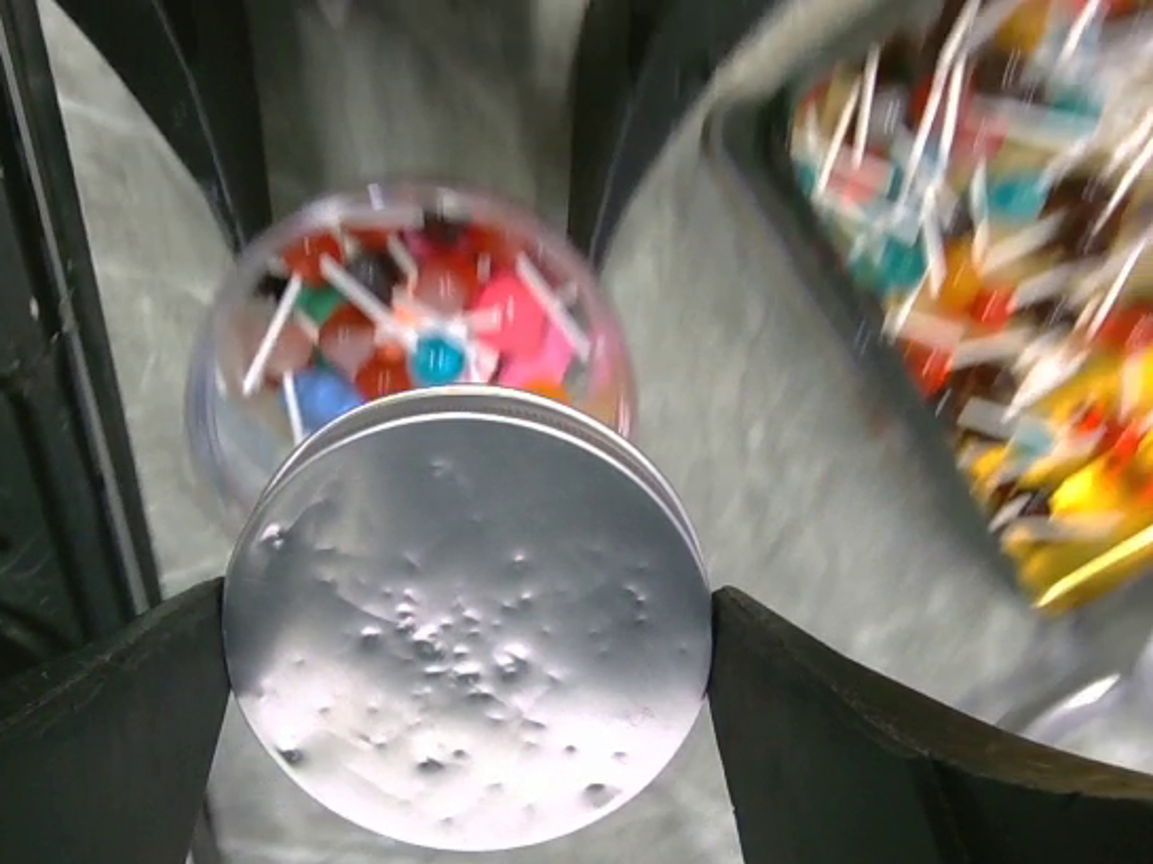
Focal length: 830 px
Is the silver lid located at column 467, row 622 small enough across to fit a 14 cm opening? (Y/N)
Y
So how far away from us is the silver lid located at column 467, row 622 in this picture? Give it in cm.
13.6 cm
